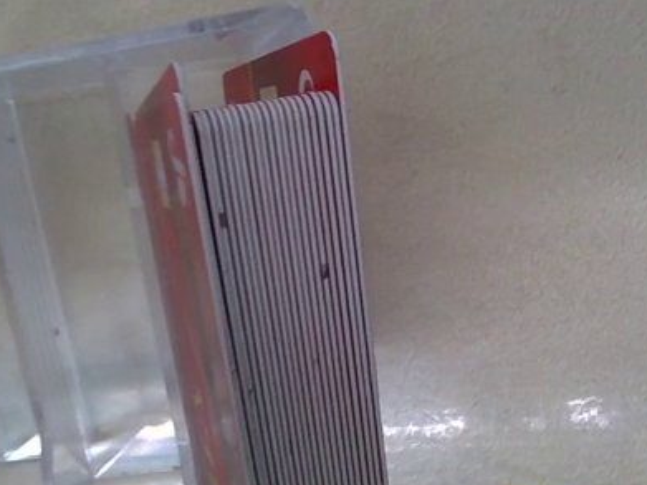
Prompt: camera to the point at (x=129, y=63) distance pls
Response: 16.2 centimeters

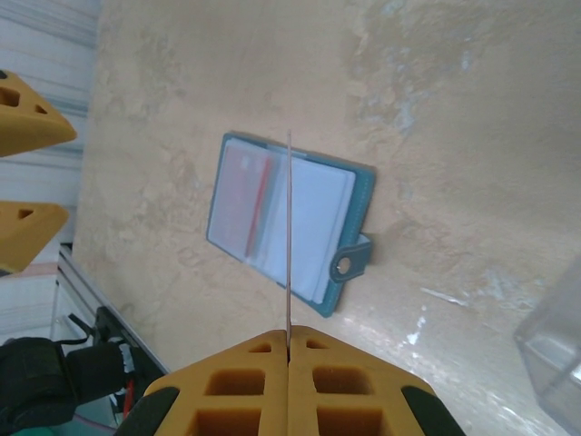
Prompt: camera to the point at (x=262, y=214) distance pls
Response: 28.6 centimeters

